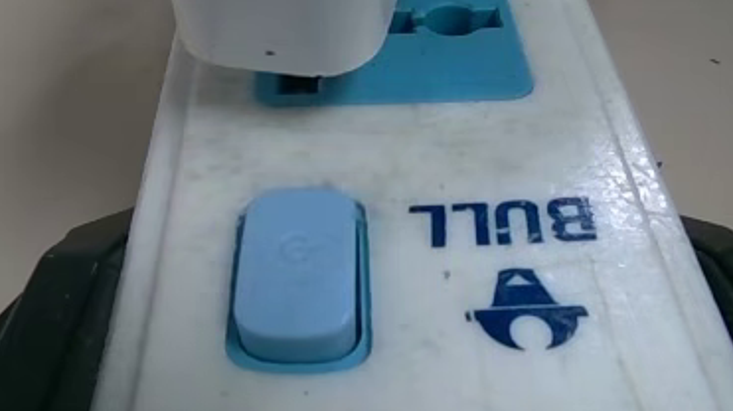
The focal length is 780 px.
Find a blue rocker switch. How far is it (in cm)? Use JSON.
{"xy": [297, 279], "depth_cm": 6.6}
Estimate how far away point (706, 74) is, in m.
0.140
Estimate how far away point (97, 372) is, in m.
0.067
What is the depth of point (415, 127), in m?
0.081
